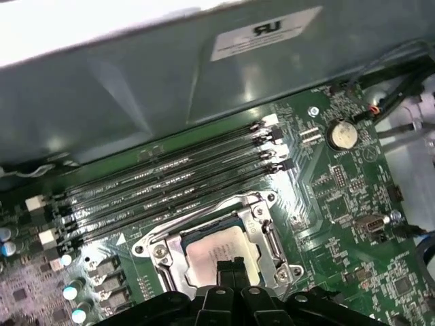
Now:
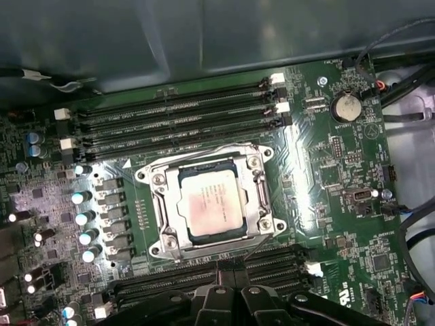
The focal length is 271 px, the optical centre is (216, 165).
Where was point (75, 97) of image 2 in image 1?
[46, 176]
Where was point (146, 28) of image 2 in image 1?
[127, 110]
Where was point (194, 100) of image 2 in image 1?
[184, 156]
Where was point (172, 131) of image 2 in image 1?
[165, 194]
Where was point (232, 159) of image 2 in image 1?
[235, 212]
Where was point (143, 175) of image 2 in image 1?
[141, 248]
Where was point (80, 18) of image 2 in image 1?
[47, 120]
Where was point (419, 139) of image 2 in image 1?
[413, 150]
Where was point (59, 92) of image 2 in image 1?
[28, 178]
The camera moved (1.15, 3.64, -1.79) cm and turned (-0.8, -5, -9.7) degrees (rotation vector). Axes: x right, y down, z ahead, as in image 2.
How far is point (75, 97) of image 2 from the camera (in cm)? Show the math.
Match in image 1: (46, 176)
Lens distortion: small
Corrected for the turn = (46, 176) rotated by (0.8, 5, 9.7) degrees = (78, 146)
Disparity in y = 146 - 97 = 49 px
Pixels from centre = 146 - 165 = -19 px
Depth = (focal length * move down - pixels from centre * move ahead) / disparity = (271 * 3.64 - (-19) * (-1.79)) / 49 = (986.44 - 34.01) / 49 = 952.43 / 49 = 19.4 cm
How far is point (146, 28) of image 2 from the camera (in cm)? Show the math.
Match in image 1: (127, 110)
Lens distortion: small
Corrected for the turn = (127, 110) rotated by (0.8, 5, 9.7) degrees = (163, 95)
Disparity in y = 95 - 28 = 67 px
Pixels from centre = 95 - 165 = -70 px
Depth = (focal length * move down - pixels from centre * move ahead) / disparity = (271 * 3.64 - (-70) * (-1.79)) / 67 = (986.44 - 125.3) / 67 = 861.14 / 67 = 12.9 cm
